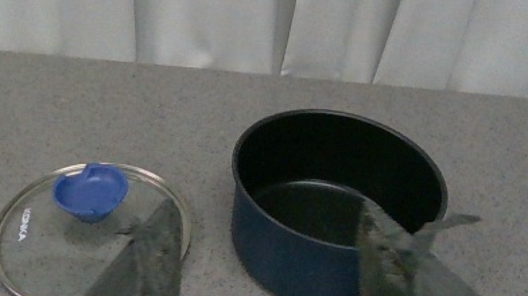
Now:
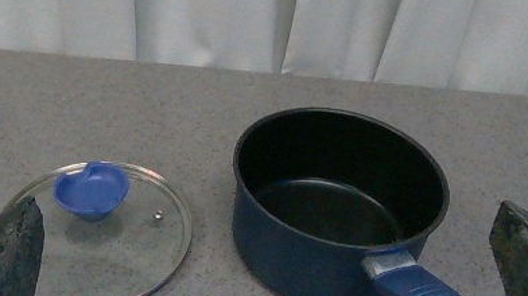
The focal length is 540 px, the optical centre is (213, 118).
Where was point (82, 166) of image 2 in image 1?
[81, 167]
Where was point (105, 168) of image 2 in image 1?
[104, 170]
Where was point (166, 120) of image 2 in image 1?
[165, 121]
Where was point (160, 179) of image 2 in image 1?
[159, 180]
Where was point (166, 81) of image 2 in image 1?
[165, 82]
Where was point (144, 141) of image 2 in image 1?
[143, 143]
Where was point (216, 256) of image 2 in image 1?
[214, 257]
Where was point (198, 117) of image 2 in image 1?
[197, 119]
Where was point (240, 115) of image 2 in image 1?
[239, 116]
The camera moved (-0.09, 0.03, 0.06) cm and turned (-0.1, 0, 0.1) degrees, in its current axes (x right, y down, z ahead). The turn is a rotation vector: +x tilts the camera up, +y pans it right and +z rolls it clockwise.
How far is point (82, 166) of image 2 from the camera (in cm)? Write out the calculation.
Match in image 1: (81, 167)
Lens distortion: small
With the camera's turn undone = (81, 167) rotated by (0.1, 0, -0.1) degrees = (81, 166)
Disparity in x = 81 - 82 = -1 px, too small to triangulate
Depth by eye ≈ 53.5 cm
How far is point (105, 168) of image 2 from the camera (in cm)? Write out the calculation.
Match in image 1: (104, 170)
Lens distortion: small
With the camera's turn undone = (104, 170) rotated by (0.1, 0, -0.1) degrees = (104, 169)
Disparity in x = 104 - 105 = -1 px, too small to triangulate
Depth by eye ≈ 46.2 cm
